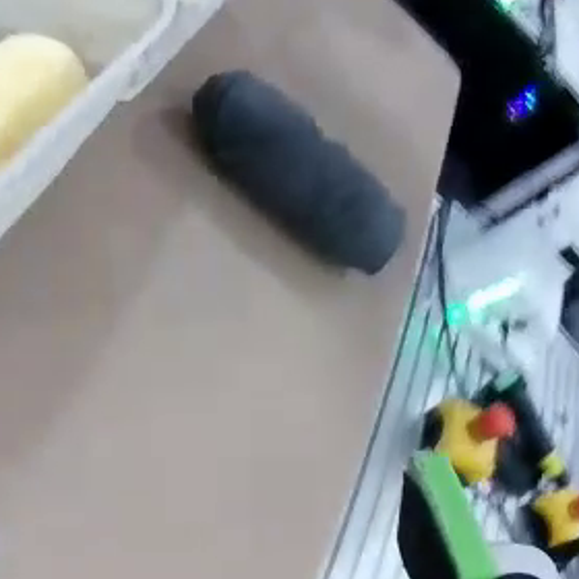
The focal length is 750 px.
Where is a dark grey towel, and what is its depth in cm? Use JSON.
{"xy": [300, 176], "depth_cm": 58.9}
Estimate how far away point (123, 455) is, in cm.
45.5
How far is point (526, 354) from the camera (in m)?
1.029
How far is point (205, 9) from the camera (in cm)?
56.1
